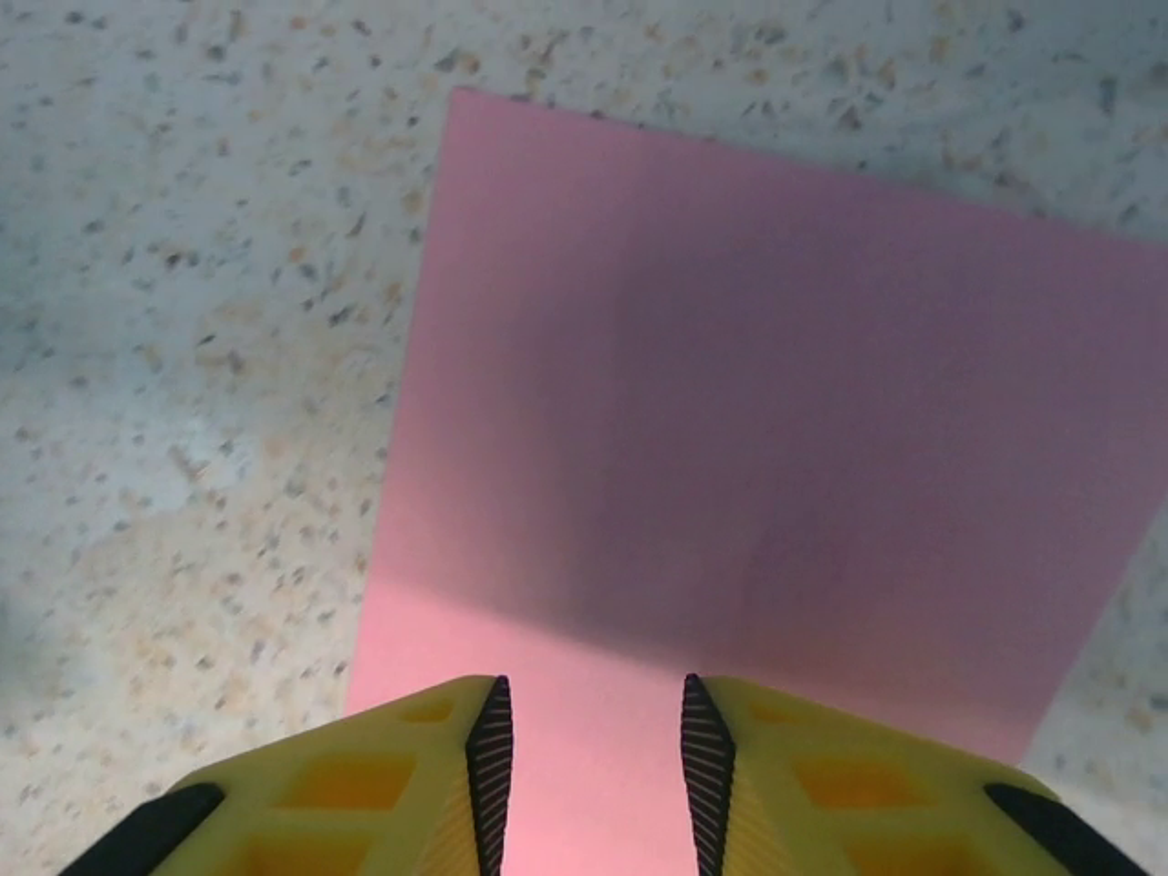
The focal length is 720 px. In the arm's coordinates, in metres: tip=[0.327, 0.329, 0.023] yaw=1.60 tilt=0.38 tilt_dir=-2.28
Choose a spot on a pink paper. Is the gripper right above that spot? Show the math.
Pink paper: pixel (805, 429)
Spot straight below the gripper: (623, 659)
Gap right in the picture: about 0.024 m
Gap up in the picture: about 0.035 m
Picture right, in the arm's axes = (cos(yaw), sin(yaw)) = (cos(1.60), sin(1.60)) = (-0.029, 1.000)
Picture up, in the arm's axes = (-sin(yaw), cos(yaw)) = (-1.000, -0.029)
Move = gap right * picture right + gap up * picture up = 0.024 * (-0.029, 1.000) + 0.035 * (-1.000, -0.029) = (-0.036, 0.023) m
New position = tip + move = (0.327, 0.329) + (-0.036, 0.023) = (0.291, 0.352) m
Distance to move = sqrt((-0.036)^2 + 0.023^2) = 0.043 m
Lined up (within 0.02 m)? 0.043 >= 0.02, so no
